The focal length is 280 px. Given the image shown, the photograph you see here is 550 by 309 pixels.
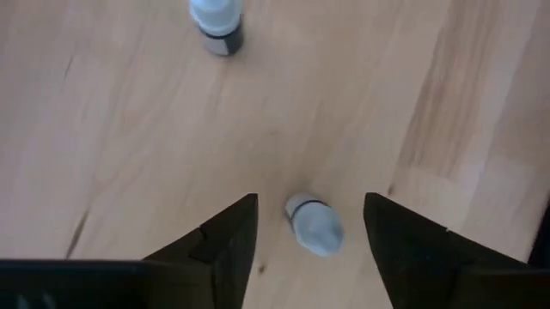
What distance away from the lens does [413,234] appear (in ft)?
0.231

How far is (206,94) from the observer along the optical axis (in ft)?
0.429

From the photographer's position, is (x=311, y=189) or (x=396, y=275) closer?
(x=396, y=275)

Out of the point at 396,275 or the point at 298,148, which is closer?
the point at 396,275

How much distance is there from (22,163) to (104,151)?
34mm

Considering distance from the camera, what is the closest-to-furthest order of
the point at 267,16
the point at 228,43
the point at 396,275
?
1. the point at 396,275
2. the point at 228,43
3. the point at 267,16

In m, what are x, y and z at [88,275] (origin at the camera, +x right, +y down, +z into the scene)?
(-0.024, 0.015, 0.034)

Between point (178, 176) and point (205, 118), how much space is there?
30 millimetres

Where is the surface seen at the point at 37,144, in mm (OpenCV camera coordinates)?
(-105, -6, 121)

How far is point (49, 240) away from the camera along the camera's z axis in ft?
0.404

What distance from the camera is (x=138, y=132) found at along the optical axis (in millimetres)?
127

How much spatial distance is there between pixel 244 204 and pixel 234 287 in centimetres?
2.7

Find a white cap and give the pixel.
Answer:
[314, 227]

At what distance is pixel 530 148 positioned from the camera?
16.1cm

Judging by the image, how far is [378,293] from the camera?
0.078 metres

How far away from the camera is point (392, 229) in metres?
0.074

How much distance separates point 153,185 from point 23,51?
0.079 meters

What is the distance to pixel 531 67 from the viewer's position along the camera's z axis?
15.8 cm
